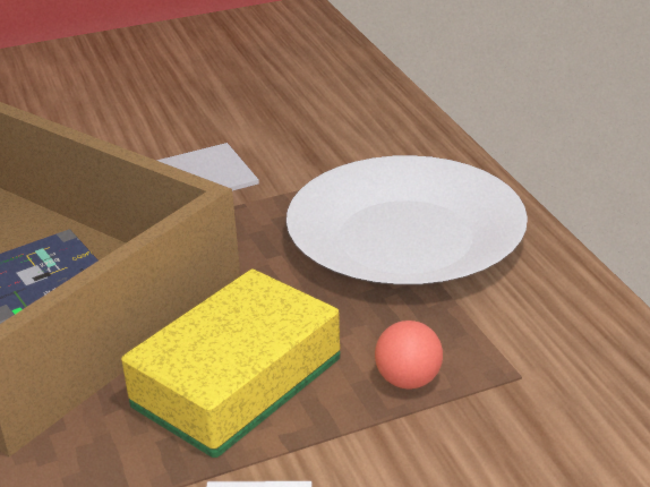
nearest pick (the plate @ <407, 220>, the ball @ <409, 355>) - The ball
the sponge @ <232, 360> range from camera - 24 inches
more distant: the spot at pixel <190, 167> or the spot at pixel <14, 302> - The spot at pixel <190, 167>
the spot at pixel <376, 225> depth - 31 inches
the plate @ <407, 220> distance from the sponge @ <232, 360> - 9 inches
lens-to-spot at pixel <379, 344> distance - 25 inches
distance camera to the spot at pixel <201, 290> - 28 inches
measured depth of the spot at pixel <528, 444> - 24 inches
